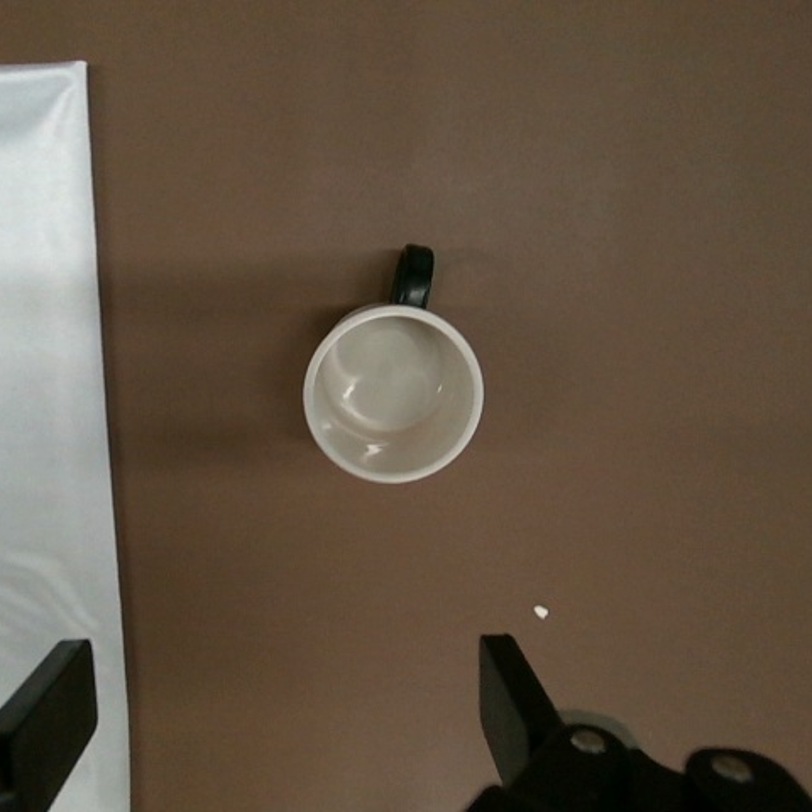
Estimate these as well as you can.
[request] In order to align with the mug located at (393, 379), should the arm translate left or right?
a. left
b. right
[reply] b.
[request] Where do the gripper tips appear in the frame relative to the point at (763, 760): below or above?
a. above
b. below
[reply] a.
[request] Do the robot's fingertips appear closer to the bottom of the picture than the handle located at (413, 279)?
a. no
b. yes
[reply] b.
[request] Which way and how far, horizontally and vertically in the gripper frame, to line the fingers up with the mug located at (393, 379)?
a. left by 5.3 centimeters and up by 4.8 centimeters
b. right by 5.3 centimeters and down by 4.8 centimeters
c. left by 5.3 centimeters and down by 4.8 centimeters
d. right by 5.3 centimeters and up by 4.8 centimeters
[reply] d.
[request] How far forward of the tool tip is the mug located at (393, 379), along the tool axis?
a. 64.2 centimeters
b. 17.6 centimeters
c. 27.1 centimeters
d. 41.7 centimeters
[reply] c.
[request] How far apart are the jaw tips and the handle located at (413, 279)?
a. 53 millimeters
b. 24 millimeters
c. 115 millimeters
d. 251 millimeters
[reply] d.
